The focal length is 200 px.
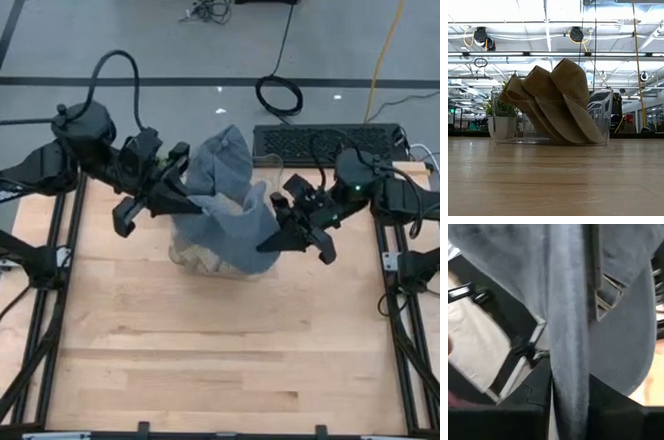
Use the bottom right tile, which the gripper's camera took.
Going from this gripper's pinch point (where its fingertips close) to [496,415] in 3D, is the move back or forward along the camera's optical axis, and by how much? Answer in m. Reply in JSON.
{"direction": "back", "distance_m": 0.077}

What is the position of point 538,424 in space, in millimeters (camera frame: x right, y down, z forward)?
(-3, 18, 36)

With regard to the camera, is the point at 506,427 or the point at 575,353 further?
the point at 575,353

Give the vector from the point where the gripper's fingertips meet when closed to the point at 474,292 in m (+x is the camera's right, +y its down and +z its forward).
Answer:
(-0.283, -0.157, 0.535)

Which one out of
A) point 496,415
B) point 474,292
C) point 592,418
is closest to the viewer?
point 496,415

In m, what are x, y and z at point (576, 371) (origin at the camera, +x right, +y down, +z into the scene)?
(0.007, 0.015, 0.071)

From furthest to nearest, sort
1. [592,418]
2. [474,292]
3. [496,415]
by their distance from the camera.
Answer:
[474,292], [592,418], [496,415]

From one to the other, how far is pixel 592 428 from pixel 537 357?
0.944 m

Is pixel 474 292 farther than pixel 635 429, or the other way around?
pixel 474 292

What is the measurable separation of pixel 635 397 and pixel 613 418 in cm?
54.7

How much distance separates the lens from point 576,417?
2.94 inches

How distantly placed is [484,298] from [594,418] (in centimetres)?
67.6

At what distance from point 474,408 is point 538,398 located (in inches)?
1.22

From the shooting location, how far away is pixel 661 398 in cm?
49.4

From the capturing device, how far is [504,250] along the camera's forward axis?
109mm

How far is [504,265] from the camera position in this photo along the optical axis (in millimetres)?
114

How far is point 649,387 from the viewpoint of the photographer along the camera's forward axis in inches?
21.08

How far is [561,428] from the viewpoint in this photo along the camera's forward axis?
8.3 centimetres

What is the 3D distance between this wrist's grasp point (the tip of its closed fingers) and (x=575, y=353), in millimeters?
41

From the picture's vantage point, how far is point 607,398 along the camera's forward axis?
0.206ft

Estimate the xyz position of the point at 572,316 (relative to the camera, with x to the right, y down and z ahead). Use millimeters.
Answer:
(6, -6, 70)

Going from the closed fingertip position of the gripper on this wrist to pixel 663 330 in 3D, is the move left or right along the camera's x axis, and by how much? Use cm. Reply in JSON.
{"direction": "right", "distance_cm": 34.1}

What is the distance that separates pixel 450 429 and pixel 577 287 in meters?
0.057

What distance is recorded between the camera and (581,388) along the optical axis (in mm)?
70

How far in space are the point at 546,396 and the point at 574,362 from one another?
0.64 inches

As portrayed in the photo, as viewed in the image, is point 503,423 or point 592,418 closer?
point 503,423

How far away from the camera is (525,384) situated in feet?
0.231
